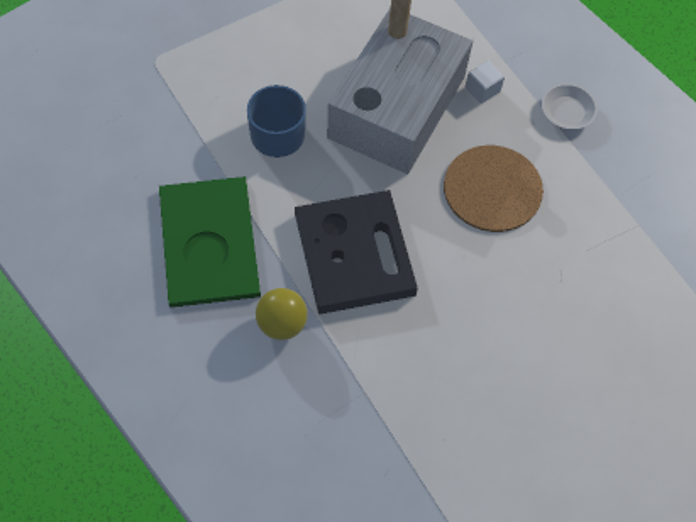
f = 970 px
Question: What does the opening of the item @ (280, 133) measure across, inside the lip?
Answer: about 5 cm

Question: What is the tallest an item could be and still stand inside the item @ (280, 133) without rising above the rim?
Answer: about 3 cm

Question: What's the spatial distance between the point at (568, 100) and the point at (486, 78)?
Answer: about 8 cm

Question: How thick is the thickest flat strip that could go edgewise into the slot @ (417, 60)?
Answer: about 3 cm

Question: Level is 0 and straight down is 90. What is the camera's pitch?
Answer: about 62°

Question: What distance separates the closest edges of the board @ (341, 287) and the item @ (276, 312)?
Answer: about 1 cm

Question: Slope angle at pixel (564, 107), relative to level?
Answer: about 0°

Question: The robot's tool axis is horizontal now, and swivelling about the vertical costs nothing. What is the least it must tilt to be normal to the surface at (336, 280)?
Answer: about 90°

